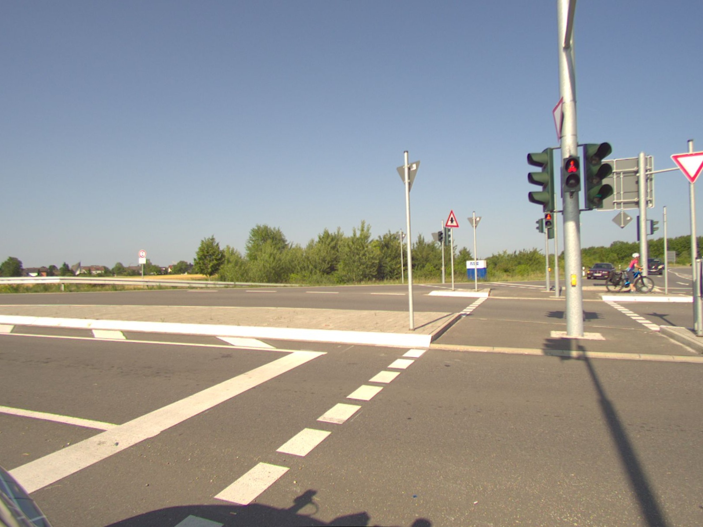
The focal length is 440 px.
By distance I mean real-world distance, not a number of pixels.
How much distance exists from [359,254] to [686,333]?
3070 cm

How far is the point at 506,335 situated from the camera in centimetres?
802

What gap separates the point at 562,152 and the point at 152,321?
9.21 metres

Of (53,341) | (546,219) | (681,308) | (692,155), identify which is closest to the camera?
(692,155)

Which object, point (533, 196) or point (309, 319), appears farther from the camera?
point (309, 319)

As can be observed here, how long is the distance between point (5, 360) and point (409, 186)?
285 inches

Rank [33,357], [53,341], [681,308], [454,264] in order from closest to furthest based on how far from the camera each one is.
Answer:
[33,357] → [53,341] → [681,308] → [454,264]

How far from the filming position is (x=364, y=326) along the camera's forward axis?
339 inches

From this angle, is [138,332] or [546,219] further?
[546,219]

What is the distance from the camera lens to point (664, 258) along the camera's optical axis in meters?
16.4

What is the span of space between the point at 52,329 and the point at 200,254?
93.6 feet

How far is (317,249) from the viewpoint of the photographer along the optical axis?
40761 millimetres

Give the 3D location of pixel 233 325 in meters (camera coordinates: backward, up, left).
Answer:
(-9.05, -1.24, 2.44)

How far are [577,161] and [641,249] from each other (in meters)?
14.7

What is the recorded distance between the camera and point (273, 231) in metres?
74.8

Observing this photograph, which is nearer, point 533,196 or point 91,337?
point 533,196

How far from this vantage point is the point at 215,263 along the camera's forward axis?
38.5 meters

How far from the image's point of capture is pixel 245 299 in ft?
56.2

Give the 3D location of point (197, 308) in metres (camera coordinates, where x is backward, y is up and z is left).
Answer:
(-12.85, -1.29, 4.52)

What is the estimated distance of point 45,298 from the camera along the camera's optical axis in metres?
18.6

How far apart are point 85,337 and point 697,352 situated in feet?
36.0

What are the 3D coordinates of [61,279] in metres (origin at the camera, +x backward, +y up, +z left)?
(-21.62, -0.75, 14.36)

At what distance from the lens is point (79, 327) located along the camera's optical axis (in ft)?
33.6
